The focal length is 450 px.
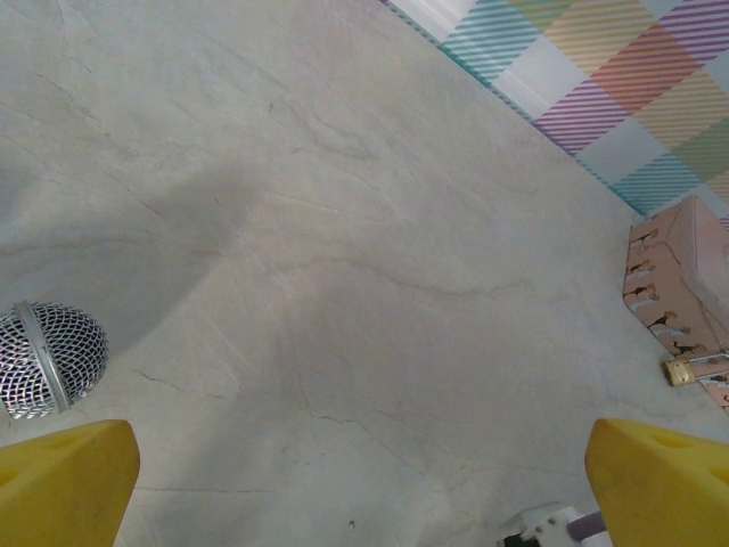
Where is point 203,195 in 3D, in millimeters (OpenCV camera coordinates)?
(-104, -53, 299)

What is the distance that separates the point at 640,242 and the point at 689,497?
63.4cm

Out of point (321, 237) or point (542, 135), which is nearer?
point (321, 237)

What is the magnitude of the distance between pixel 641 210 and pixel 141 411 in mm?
772

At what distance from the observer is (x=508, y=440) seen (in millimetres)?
359

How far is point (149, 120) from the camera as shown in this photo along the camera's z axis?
0.300 m

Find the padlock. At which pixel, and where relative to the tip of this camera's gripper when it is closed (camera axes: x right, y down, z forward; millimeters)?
[682, 370], offset (381, 77, 427)

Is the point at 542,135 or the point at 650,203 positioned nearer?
the point at 542,135

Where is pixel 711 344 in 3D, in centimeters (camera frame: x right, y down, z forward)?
(41.8, 8.2, 52.3)

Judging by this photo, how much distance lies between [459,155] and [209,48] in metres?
0.268

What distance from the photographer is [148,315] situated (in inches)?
9.88

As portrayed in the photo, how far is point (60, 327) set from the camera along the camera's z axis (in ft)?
0.604

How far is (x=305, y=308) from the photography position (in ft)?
1.009

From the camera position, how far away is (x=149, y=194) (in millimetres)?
279

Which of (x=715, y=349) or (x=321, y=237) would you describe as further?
(x=715, y=349)

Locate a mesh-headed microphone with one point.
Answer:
(50,358)

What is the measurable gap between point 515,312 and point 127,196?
34.1 cm

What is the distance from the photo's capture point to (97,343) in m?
0.195

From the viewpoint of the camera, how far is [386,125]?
43.4 centimetres
